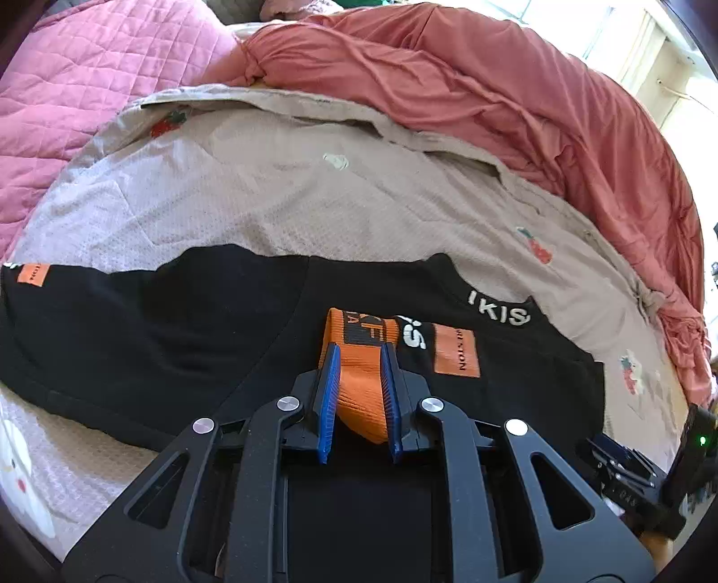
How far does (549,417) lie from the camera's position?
19.8 cm

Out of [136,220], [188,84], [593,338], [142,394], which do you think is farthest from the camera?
[188,84]

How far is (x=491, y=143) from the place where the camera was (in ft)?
1.45

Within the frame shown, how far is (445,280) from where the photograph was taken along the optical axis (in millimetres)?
246

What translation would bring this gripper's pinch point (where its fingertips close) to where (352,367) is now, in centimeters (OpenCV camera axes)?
(-0.3, 1.8, 4.3)

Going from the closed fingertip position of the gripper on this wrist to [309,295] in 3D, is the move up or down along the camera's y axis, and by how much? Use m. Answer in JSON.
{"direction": "up", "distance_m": 0.028}

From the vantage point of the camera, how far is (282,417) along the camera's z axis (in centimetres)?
6.6

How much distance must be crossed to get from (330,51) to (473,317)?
492mm

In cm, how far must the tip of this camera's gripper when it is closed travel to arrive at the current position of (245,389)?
7.3

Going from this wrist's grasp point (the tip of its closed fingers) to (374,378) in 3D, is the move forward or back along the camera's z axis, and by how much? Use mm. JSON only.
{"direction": "forward", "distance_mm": 40}

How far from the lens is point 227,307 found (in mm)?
165

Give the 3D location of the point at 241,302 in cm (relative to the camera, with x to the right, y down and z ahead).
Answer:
(-7.8, 1.1, 17.3)

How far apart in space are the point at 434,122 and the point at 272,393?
0.46 meters

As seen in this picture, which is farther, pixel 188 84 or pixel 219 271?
pixel 188 84

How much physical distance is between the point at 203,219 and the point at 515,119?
0.54 m

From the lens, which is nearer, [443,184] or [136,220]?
[136,220]

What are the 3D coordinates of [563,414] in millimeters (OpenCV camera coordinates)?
(211, 133, 204)

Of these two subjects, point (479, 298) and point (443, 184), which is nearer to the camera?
point (479, 298)

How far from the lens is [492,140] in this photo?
17.32 inches

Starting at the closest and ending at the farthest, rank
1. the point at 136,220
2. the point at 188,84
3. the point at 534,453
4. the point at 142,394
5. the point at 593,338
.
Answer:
the point at 534,453 → the point at 142,394 → the point at 136,220 → the point at 593,338 → the point at 188,84

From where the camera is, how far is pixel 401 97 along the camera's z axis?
0.38 metres

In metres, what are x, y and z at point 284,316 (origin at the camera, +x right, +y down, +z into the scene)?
(-0.051, 0.021, 0.185)

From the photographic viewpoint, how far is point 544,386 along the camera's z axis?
0.710ft

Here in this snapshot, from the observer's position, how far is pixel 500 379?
20.6 cm

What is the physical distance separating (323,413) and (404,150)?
0.42m

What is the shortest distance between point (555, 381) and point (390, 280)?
20.9cm

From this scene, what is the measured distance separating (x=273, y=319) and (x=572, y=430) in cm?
31.2
